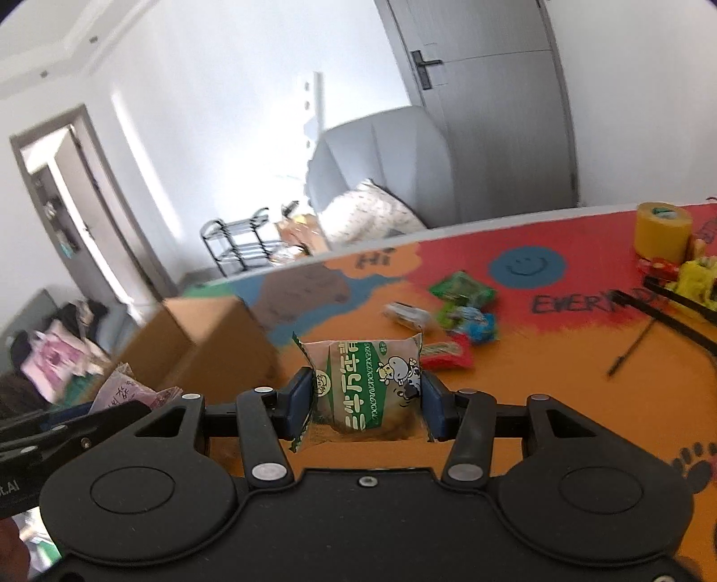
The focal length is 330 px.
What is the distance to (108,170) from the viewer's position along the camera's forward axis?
2060mm

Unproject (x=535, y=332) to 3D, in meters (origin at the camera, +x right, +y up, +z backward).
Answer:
(0.155, -0.034, -0.283)

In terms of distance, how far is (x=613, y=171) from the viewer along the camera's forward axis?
3.540 feet

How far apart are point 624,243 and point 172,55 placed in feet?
8.743

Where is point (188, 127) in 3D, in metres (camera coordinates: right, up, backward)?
(-1.288, 1.209, -1.930)

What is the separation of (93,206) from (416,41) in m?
2.966

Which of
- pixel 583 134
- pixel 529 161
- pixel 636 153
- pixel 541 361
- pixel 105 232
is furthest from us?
pixel 105 232

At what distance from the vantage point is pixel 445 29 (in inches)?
51.16

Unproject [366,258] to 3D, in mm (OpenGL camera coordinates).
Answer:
(-3, 56, -506)

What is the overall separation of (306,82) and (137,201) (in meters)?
1.842

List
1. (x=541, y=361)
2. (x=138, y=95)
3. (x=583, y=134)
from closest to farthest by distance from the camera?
(x=541, y=361)
(x=583, y=134)
(x=138, y=95)

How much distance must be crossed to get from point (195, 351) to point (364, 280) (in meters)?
0.263

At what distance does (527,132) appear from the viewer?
5.046 feet

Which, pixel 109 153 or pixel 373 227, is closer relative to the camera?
pixel 373 227

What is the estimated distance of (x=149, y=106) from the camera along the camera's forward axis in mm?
1859

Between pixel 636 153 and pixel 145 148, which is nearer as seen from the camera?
pixel 636 153

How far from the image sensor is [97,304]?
1.454 meters

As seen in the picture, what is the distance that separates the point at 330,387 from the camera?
0.127 metres

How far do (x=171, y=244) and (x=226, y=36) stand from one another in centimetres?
188.1

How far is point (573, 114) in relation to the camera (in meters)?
1.340

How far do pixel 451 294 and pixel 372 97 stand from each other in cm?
170.8

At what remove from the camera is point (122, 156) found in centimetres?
211.0

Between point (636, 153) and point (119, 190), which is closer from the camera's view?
point (636, 153)
